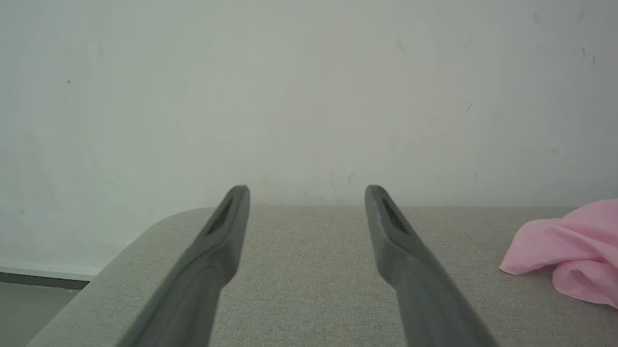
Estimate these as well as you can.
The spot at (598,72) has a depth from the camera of 16.6 inches.
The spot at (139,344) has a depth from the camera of 2.3 inches.
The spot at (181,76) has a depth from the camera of 21.4 inches.
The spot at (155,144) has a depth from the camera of 24.6 inches.
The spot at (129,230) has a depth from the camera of 30.1 inches.
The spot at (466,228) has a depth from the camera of 14.8 inches.
